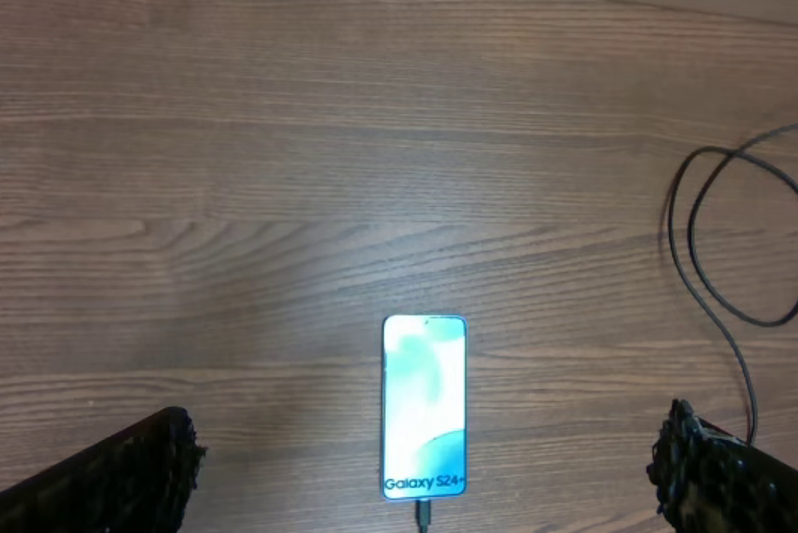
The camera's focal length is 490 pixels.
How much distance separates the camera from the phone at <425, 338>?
It's roughly 43.9 cm from the lens.
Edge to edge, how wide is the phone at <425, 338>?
Around 7.4 cm across.
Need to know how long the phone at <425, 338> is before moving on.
Somewhere around 15.7 cm.
